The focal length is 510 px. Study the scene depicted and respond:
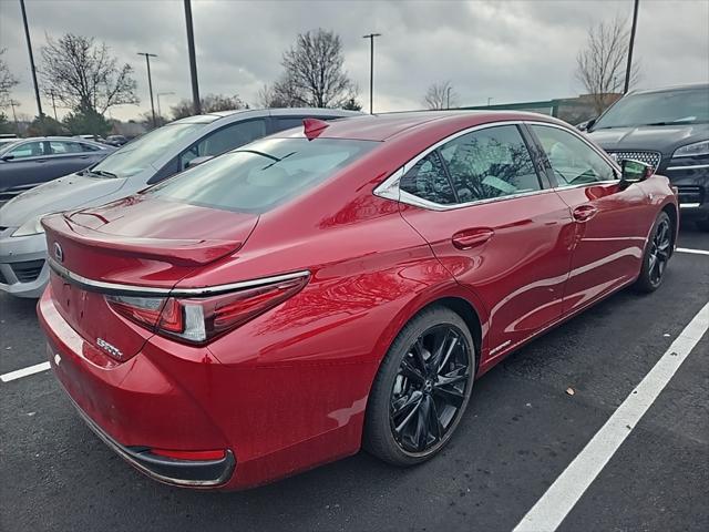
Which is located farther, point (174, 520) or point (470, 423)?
point (470, 423)

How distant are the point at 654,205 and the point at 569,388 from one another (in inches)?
78.7

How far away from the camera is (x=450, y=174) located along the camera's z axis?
2521 mm

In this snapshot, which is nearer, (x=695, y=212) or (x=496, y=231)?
(x=496, y=231)

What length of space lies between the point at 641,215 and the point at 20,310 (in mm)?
5253

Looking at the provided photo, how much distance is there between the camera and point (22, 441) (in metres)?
2.65

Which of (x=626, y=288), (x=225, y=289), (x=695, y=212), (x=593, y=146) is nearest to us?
(x=225, y=289)

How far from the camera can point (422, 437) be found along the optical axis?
2.36m

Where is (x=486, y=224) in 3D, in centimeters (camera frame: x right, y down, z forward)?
(66, -21, 252)

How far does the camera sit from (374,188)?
2.20m

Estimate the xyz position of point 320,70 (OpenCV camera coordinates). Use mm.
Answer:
(-3086, -17861, 46500)

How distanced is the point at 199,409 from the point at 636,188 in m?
3.63

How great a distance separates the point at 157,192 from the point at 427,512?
6.73ft

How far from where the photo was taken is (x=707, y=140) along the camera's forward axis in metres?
5.93

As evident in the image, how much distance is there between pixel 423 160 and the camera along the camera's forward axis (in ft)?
7.95

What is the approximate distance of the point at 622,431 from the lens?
2.57 m

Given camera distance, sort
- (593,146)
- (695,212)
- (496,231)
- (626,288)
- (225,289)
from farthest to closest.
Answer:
1. (695,212)
2. (626,288)
3. (593,146)
4. (496,231)
5. (225,289)

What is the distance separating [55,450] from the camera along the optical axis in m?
2.57

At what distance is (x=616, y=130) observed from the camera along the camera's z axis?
7031 millimetres

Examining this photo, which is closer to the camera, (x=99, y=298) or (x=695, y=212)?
(x=99, y=298)

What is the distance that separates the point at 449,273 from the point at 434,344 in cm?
35

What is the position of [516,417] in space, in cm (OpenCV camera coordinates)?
(88, 82, 275)

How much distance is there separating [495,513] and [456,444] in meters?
0.47
